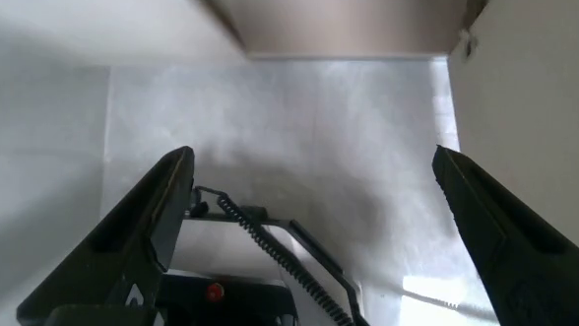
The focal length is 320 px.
Input: Measure the surface at (261, 49) to the surface at (48, 252), straight line.
Output: 677mm.
Input: Tell me which of the surface at (317, 244) and the surface at (48, 252) sits nearer to the lens.
Output: The surface at (317, 244).
Input: Compute the depth of the surface at (261, 49) in camera coordinates.
Output: 659mm.
Input: I'd like to know how much farther the surface at (115, 149) is than the surface at (243, 292) from where the camera is.
Output: 328mm.
Input: What distance separates the surface at (314, 170) from the camera?
Output: 763mm.
Input: What's the distance between the surface at (115, 149) and the surface at (243, 292)?
Output: 569mm.
Input: Where along the depth axis is the surface at (440, 289), counting from the camera?
Output: 700mm.
